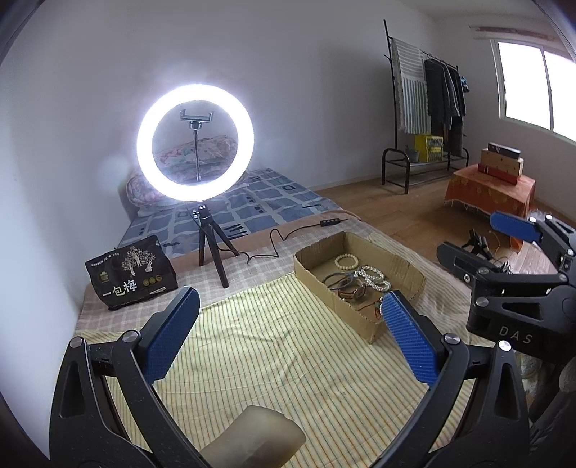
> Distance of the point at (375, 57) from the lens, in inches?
That's 65.1in.
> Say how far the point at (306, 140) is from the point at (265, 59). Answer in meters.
Somewhere around 0.782m.
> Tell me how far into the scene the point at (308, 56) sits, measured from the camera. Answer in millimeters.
1457mm.
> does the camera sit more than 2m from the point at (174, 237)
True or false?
False
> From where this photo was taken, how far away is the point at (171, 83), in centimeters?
117.2cm from the camera.
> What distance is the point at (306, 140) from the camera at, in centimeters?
178.8cm.
